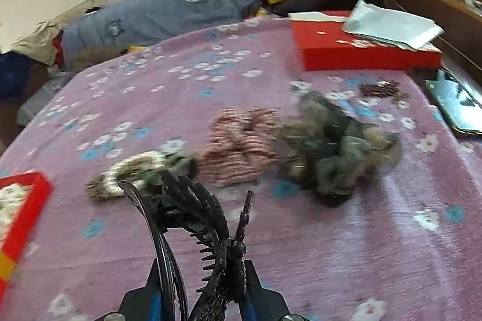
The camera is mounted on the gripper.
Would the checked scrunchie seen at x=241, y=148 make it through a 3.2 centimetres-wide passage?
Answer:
no
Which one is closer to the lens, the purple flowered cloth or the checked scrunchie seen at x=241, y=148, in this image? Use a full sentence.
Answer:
Of the purple flowered cloth and the checked scrunchie seen at x=241, y=148, the shallower in depth is the purple flowered cloth.
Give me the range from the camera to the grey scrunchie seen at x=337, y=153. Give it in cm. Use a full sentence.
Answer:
From the look of it, the grey scrunchie seen at x=337, y=153 is 18.5 centimetres from the camera.
